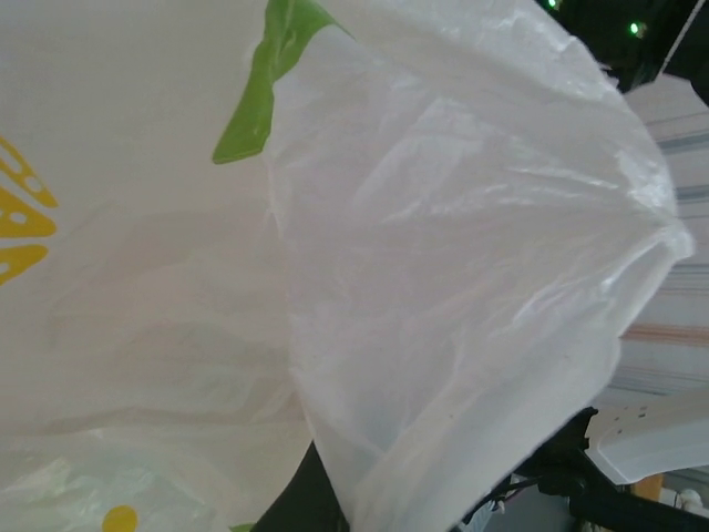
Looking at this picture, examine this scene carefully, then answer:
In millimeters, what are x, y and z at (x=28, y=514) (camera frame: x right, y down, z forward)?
(-155, 121, 206)

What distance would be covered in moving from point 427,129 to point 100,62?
19.1 centimetres

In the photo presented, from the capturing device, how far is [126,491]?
0.237m

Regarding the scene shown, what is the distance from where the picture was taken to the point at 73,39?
0.229 m

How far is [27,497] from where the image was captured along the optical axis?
20.7 centimetres

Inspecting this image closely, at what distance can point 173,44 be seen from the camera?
271mm

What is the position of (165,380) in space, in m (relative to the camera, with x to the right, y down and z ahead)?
(-0.112, 0.071, 0.261)

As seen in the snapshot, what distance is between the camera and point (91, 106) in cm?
24.2

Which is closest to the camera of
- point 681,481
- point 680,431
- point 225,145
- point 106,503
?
point 106,503

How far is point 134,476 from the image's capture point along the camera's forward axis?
9.50 inches

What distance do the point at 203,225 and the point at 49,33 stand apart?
5.02 inches

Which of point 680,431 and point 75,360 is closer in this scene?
point 75,360

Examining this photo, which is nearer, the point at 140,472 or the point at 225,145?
the point at 140,472

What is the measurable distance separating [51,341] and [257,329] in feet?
0.381

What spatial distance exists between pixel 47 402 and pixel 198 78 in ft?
0.694

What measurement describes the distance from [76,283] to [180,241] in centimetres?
6.3

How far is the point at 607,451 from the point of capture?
0.454 metres

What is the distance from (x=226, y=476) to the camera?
269 millimetres

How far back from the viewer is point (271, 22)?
0.955ft

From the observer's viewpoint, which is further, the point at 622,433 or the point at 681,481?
the point at 681,481

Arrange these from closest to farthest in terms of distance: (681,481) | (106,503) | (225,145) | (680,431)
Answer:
(106,503), (225,145), (680,431), (681,481)

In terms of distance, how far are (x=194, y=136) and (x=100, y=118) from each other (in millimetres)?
55

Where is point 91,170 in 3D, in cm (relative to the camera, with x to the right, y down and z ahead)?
(-14.7, -5.3, 24.4)
